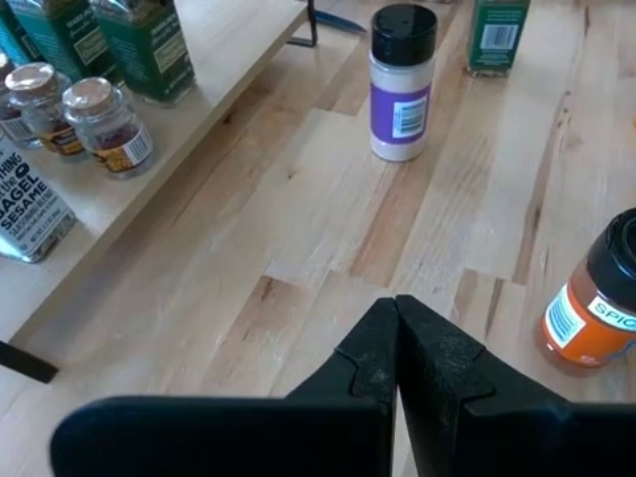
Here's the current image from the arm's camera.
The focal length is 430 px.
Operator: Seen from the camera, which is farther off, the point at 404,196 or the point at 367,118?
Robot: The point at 367,118, it's more distant.
Operator: What is the distance between the camera and the point at 153,300?
Robot: Depth: 309 mm.
Operator: From the point at 367,118, how far is the point at 497,164?
Robot: roughly 126 mm
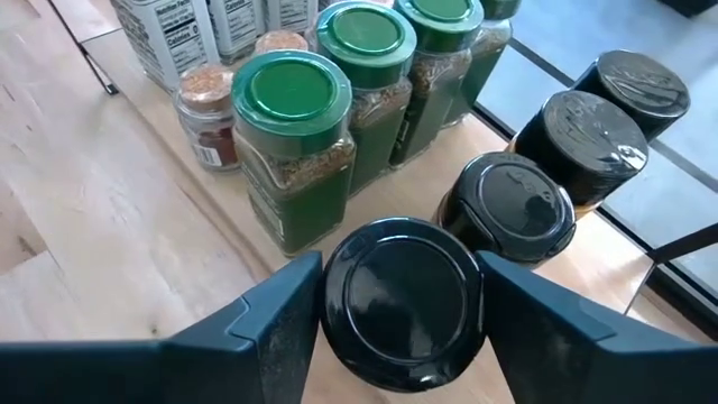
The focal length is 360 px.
Operator: Seen from the camera, which is farther off, the point at 519,373 or the point at 147,328?
Robot: The point at 147,328, it's more distant.
Operator: What is the distance between the camera and the point at 573,17?
Robot: Depth: 2055 mm.
Operator: From the point at 291,323, how far is the point at 147,328?
Robot: roughly 202 mm
